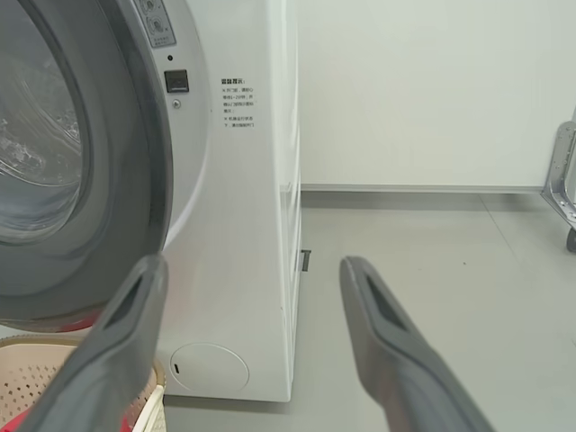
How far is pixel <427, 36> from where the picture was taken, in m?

0.860m.

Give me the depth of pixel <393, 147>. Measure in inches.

38.8in.

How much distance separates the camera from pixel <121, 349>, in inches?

2.9in.

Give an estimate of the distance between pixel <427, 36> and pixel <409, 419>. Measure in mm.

902mm.

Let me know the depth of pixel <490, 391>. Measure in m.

0.626m.

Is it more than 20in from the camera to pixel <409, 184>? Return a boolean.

True

